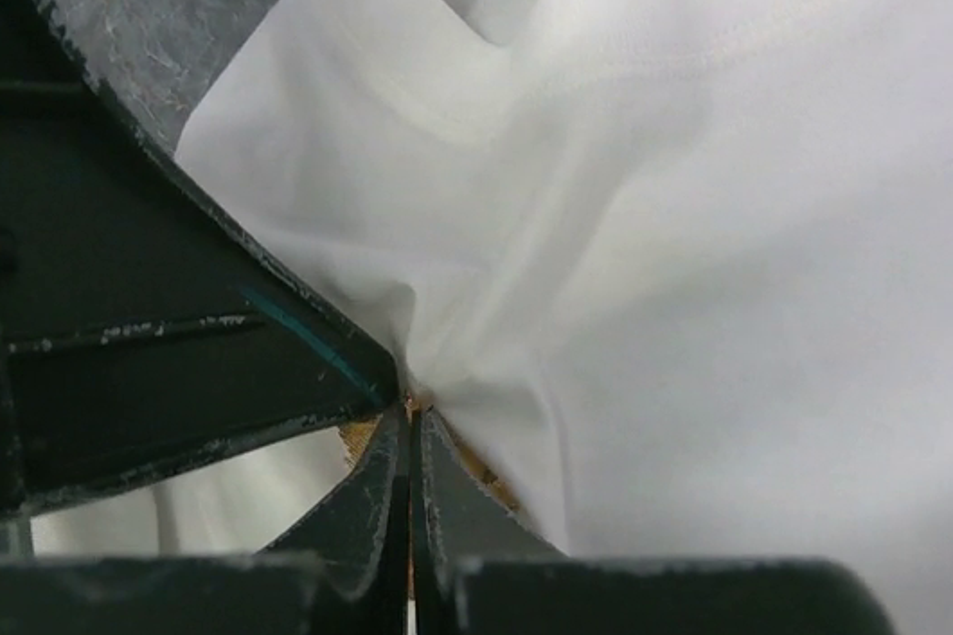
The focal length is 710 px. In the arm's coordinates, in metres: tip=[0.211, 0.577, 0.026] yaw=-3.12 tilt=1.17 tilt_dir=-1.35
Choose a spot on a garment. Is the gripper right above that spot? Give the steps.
Garment: at (651, 186)
Going straight down, the gripper lands at: (435, 436)
Gap right in the image ≈ 0.052 m
Gap up in the image ≈ 0.049 m
Image right, in the arm's axes = (cos(yaw), sin(yaw)) = (cos(-3.12), sin(-3.12)) = (-1.000, -0.022)
Image up, in the arm's axes = (-sin(yaw), cos(yaw)) = (0.022, -1.000)
Move = gap right × image right + gap up × image up = 0.052 × (-1.000, -0.022) + 0.049 × (0.022, -1.000) = (-0.051, -0.050) m
Goal = tip + move = (0.211, 0.577) + (-0.051, -0.050) = (0.160, 0.527) m
Length of the move = √((-0.051)² + (-0.050)²) = 0.071 m
Lined up (within 0.02 m)? 0.071 ≥ 0.02, so no
